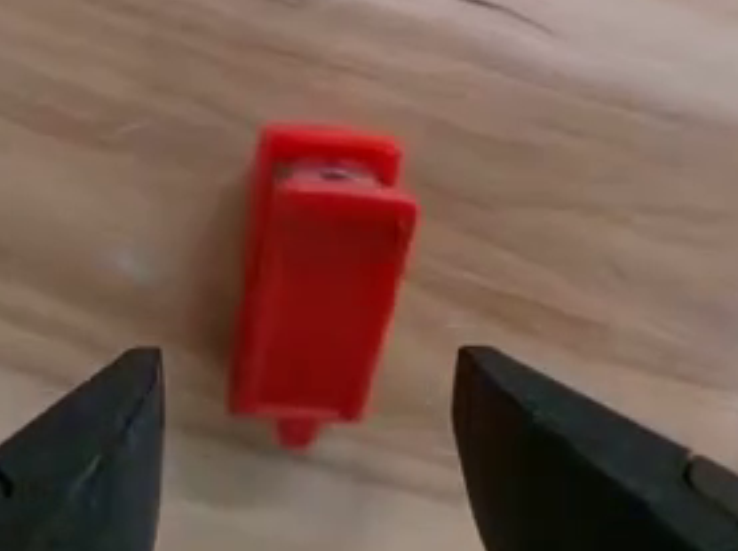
Compute the real length of the small red stapler at (318, 272).
A: 1 inch
B: 2 inches
Answer: B
